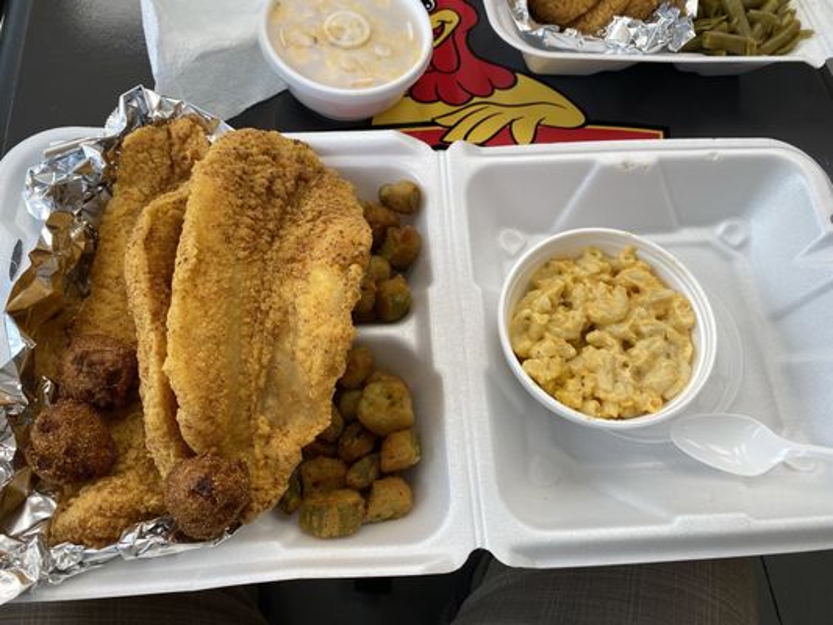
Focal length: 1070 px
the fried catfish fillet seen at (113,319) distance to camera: 51.6cm
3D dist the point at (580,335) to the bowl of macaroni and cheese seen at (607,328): 1.5cm
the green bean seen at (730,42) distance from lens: 64.6cm
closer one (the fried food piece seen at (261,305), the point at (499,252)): the fried food piece seen at (261,305)
